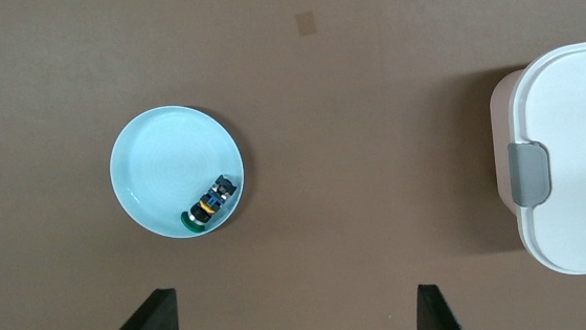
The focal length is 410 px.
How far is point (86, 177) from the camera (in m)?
0.578
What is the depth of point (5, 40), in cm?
55.1
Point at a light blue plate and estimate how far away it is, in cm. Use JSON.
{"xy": [172, 151], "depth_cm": 56.5}
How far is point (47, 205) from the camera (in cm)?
58.6
